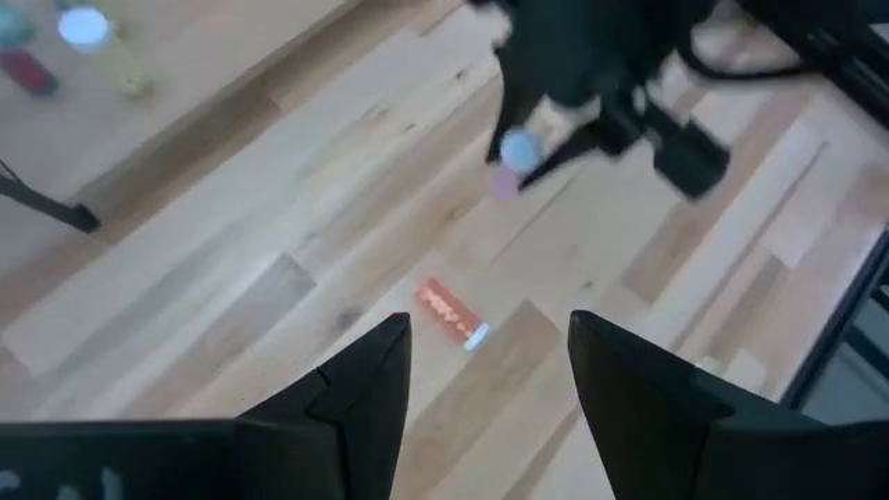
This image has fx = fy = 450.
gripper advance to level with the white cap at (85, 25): 8.3 inches.
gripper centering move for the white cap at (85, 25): 9.3 inches to the left / 3.7 inches up.
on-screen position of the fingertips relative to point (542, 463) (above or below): Above.
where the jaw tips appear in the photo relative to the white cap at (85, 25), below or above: Below.
